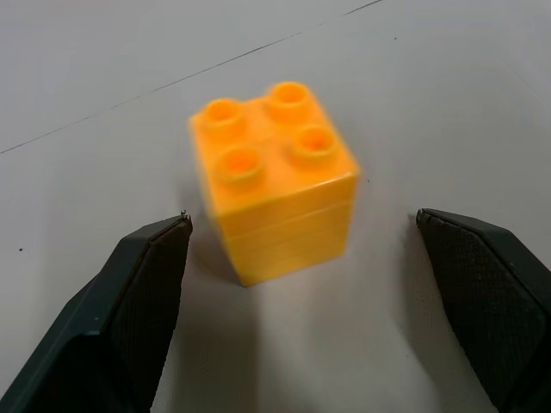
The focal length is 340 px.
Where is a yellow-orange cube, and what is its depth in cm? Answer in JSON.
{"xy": [274, 180], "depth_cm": 7.3}
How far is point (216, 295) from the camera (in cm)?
9.4
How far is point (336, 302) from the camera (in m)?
0.091
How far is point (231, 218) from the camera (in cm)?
7.1
